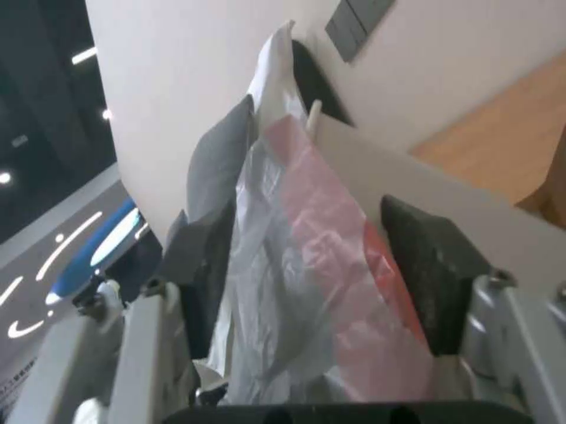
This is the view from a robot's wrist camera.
Looking through the camera, the spot at (200, 69) is about 122.6 cm away.
The spot at (473, 99) is at a depth of 58.5 cm.
The range from the camera to the spot at (489, 147) is 42.0 cm.
The camera is separated from the spot at (188, 43) by 119.2 cm.
Looking through the camera, the spot at (529, 74) is about 50.3 cm away.
The picture puts the spot at (368, 65) at a depth of 71.2 cm.
From the lens, the spot at (210, 71) is about 118.6 cm away.
